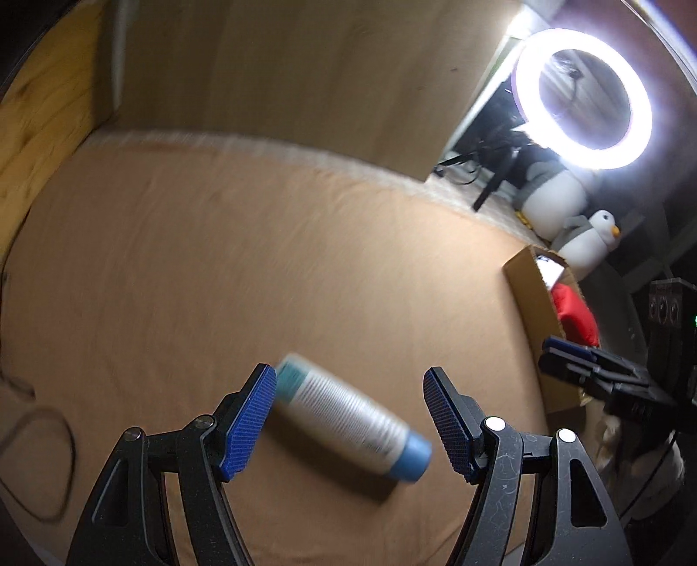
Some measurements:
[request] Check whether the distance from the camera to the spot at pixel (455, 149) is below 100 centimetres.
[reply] Yep.
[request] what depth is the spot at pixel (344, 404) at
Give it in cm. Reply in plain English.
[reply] The depth is 18.9 centimetres.
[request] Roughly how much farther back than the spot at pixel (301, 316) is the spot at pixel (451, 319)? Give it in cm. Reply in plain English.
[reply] Close to 6.2 centimetres.
